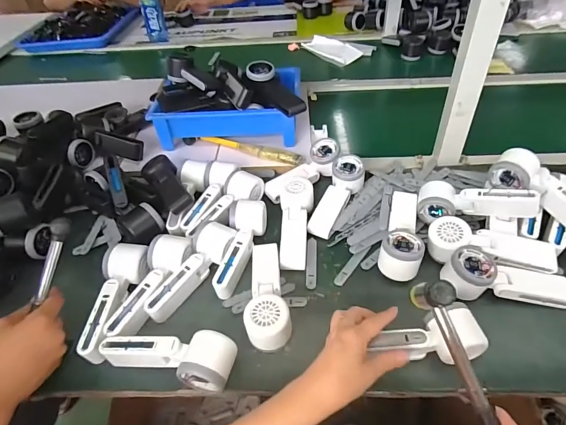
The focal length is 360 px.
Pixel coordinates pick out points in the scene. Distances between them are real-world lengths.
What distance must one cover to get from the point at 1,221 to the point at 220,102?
1.445 ft

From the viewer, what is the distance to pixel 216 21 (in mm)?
1466

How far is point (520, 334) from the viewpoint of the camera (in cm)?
44.8

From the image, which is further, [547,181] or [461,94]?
[461,94]

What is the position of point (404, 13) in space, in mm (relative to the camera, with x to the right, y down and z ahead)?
(403, -659, 1160)

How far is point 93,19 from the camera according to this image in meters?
1.27

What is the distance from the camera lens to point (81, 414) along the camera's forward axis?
3.689 feet

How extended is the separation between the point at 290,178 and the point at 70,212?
0.42 metres

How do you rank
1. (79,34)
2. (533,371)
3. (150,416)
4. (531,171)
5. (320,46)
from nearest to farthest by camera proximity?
(533,371), (531,171), (150,416), (320,46), (79,34)

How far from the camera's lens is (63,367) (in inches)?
18.89

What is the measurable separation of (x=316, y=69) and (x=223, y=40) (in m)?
0.36

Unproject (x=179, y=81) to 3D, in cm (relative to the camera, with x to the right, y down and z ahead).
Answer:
(-23.2, -29.5, 80.1)

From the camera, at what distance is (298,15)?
141.5 centimetres

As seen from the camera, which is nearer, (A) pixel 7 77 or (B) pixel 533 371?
(B) pixel 533 371

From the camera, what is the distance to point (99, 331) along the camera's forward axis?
1.567 feet

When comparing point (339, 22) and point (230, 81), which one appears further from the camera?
point (339, 22)

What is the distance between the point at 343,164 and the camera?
0.65m

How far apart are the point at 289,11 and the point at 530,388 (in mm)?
1536

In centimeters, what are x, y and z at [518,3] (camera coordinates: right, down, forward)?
(80.6, -71.4, 118.5)

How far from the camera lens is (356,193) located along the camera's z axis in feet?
2.14

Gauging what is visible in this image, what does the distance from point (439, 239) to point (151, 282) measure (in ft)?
1.37

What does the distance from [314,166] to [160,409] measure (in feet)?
2.75

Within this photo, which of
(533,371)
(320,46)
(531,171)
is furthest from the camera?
(320,46)
